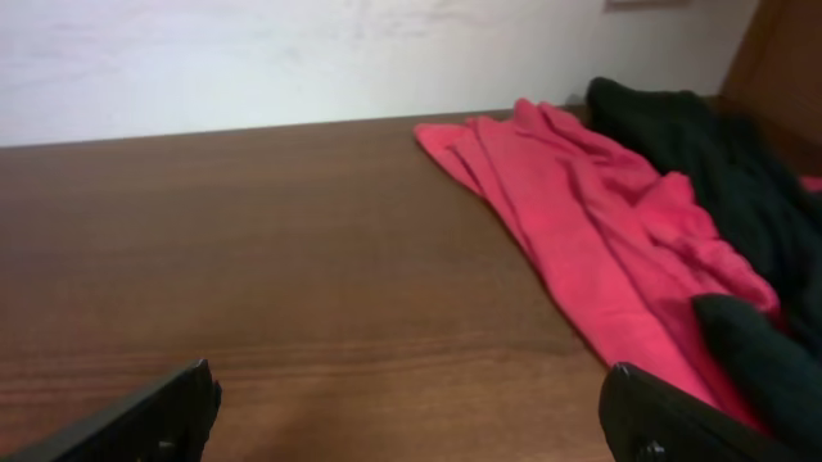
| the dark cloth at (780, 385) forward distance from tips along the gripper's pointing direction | 10 centimetres |
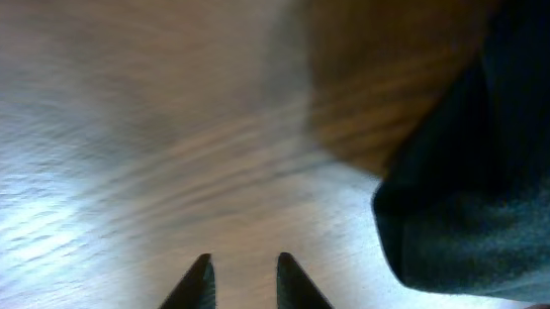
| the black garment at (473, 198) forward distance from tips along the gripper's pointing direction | 1 centimetre |
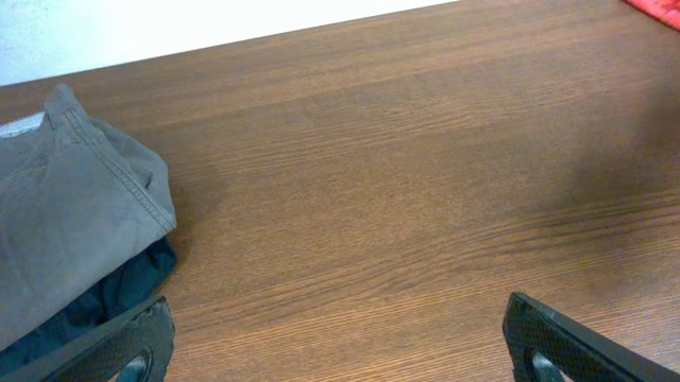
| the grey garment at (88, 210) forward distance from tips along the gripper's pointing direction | 19 centimetres |
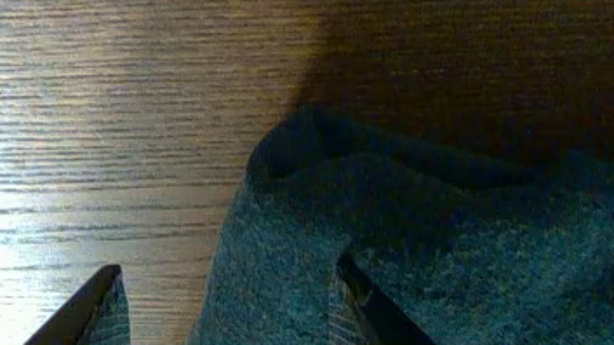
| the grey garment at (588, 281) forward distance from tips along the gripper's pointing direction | 2 centimetres |
